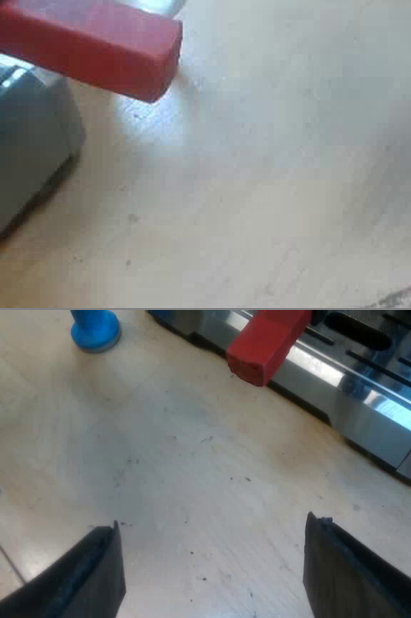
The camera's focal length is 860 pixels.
Q1. Which has more distance from the camera: the point at (x=237, y=24) or the point at (x=33, y=207)?
A1. the point at (x=237, y=24)

Q2. Would the bare wooden table at (x=384, y=214) be farther from the viewpoint than the point at (x=305, y=79)? Answer yes or no.
A2. no

Q3. Work out how far the point at (x=217, y=175) is from the camera's viewpoint.
A3. 424 mm

